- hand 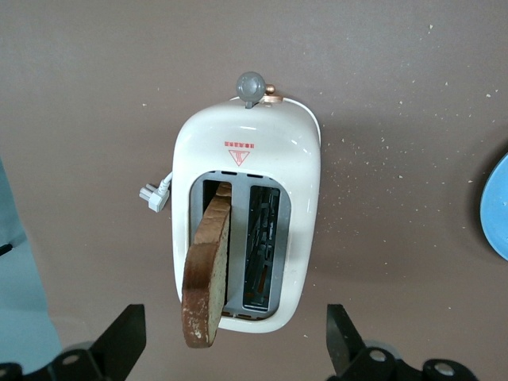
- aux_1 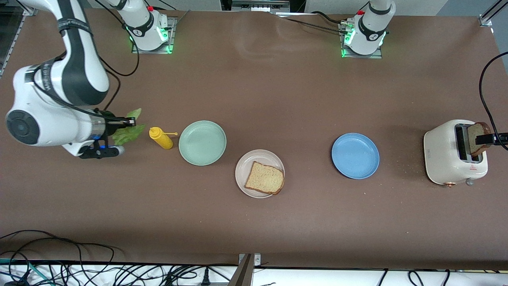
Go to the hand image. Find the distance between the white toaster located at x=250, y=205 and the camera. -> Approx. 268 mm.
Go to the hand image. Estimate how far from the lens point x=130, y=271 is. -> Approx. 511 mm.
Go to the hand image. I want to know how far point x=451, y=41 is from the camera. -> Approx. 333 mm.
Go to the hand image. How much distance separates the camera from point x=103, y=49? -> Approx. 392 mm.
